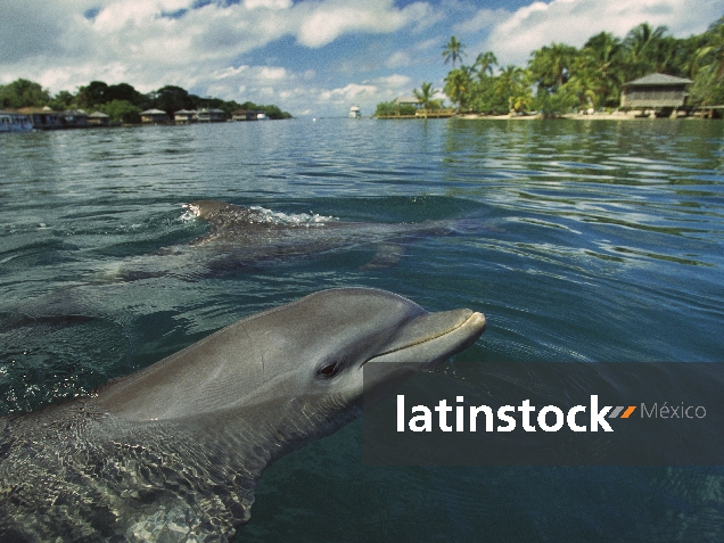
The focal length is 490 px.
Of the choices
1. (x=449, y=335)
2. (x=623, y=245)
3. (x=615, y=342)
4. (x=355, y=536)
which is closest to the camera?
(x=355, y=536)

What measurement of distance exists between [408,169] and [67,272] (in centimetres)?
1508

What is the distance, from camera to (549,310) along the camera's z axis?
5.35 m

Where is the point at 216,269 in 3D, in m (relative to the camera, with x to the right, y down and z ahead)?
(-1.97, -0.03, 6.47)

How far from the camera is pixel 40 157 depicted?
1069 inches

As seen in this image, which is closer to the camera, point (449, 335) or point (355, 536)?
point (355, 536)

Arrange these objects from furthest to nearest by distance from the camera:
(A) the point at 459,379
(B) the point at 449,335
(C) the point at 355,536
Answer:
(A) the point at 459,379, (B) the point at 449,335, (C) the point at 355,536

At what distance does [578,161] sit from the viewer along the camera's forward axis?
20.5 metres

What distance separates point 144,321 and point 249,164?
65.4 ft

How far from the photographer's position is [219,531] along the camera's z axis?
7.63 ft

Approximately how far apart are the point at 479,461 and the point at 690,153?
2398 cm

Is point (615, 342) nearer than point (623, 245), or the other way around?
point (615, 342)

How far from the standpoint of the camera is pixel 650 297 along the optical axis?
5.70 meters

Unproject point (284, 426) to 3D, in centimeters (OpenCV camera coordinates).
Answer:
(-48, 95, 293)

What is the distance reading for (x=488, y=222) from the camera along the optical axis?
9624 mm

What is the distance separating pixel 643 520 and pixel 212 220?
792 cm

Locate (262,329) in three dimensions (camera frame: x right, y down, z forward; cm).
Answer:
(-64, 37, 305)

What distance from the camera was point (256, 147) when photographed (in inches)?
1433

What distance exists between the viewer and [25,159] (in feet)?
84.2

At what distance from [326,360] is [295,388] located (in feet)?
0.86

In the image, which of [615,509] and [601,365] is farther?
[601,365]

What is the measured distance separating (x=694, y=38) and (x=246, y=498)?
100 meters

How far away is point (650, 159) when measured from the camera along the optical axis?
66.1ft
